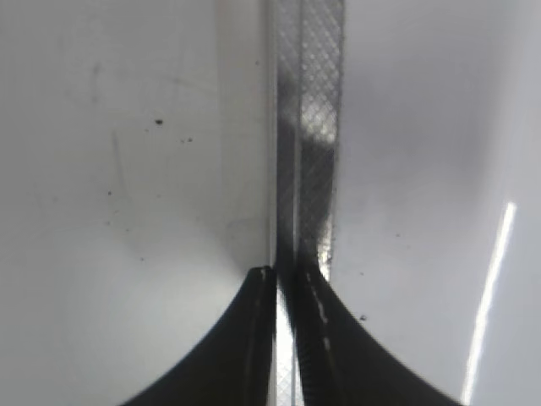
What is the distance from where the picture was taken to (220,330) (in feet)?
0.275

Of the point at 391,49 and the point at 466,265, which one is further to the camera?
the point at 466,265

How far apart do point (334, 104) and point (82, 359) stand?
0.367 ft

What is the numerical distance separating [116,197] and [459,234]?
10.1 cm

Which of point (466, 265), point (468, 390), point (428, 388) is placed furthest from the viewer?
point (468, 390)

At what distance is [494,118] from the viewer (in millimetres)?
119

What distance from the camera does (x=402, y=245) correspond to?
0.409ft

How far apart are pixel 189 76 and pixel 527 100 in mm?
94

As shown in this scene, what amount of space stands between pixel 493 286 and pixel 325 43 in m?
0.099

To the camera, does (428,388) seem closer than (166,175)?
Yes

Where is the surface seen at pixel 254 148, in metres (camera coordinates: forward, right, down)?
(0.112, -0.004, -0.011)

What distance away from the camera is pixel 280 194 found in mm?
113

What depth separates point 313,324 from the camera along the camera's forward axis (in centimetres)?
8.7

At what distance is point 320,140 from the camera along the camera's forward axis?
0.357 ft

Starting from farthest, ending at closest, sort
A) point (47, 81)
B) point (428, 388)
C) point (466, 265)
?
1. point (466, 265)
2. point (47, 81)
3. point (428, 388)

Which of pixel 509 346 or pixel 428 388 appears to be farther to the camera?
pixel 509 346

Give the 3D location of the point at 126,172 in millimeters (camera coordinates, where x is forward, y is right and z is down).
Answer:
(114, -39, -4)

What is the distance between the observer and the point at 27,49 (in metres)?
0.100

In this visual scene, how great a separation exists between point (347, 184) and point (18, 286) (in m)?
0.100

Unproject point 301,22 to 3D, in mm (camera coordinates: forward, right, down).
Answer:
(99, 7, -39)

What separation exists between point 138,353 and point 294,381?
0.051 metres

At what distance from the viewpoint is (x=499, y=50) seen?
0.112 metres

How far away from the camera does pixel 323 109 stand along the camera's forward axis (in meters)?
0.106
